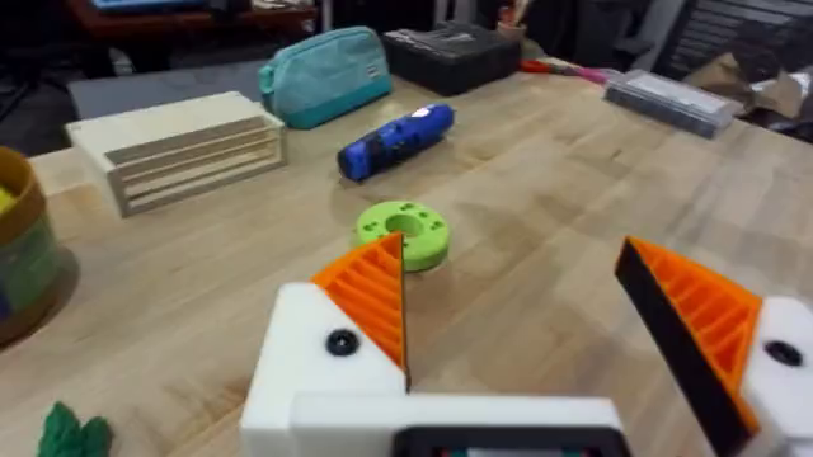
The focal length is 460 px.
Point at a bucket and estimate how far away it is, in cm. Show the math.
Location: (29, 253)
Edge pixels: (29, 164), (29, 330)
Apparent size = 330 - 164 = 166 px
Actual size ≈ 11.6 cm
Depth = focal length · actual size / apparent size = 460 · 11.6 / 166 = 32.1 cm
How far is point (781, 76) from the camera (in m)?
1.221
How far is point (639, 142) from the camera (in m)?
0.700
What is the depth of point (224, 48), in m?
1.496
